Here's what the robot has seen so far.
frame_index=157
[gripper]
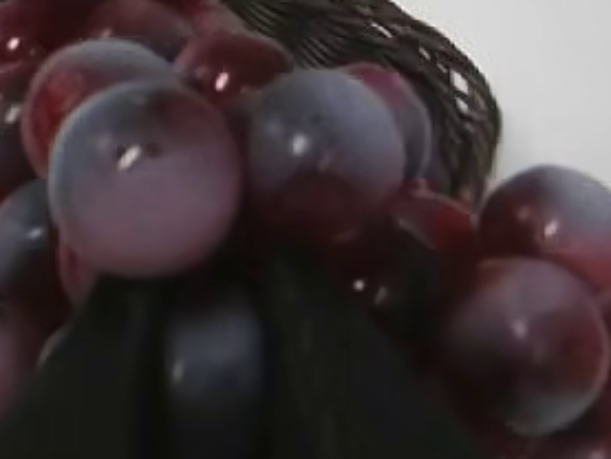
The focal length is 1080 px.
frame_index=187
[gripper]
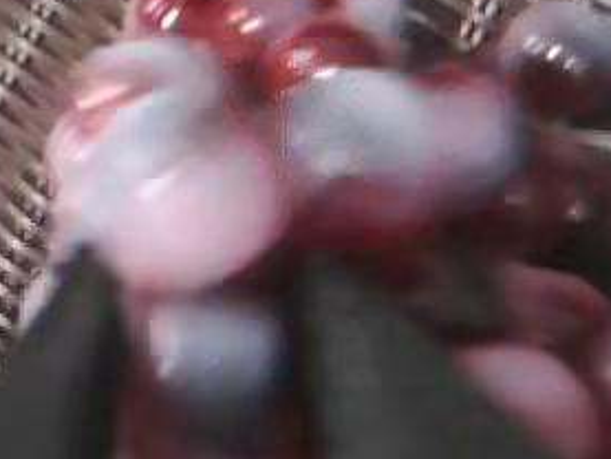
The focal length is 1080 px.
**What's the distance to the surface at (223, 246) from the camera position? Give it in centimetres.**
9.9 cm.

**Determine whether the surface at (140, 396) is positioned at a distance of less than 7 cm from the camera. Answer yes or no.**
No.

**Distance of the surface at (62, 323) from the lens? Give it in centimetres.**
9.8 cm.

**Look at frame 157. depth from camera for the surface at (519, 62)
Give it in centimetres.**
44.0 cm.

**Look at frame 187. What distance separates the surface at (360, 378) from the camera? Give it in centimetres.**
9.1 cm.

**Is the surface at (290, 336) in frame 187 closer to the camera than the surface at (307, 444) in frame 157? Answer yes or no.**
No.

